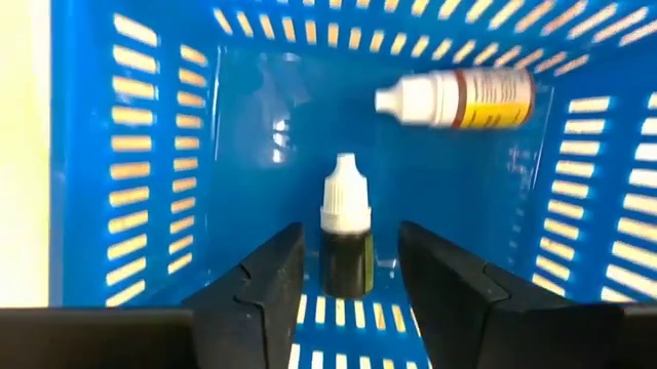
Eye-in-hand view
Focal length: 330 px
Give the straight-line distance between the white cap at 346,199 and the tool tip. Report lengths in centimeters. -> Estimated at 1.5cm.
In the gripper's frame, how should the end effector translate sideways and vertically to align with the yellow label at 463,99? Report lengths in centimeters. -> It's 3.2cm to the right and 4.4cm up.
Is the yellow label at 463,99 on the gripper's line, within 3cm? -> No
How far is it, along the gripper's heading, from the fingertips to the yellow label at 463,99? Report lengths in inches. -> That'd be 0.4in.
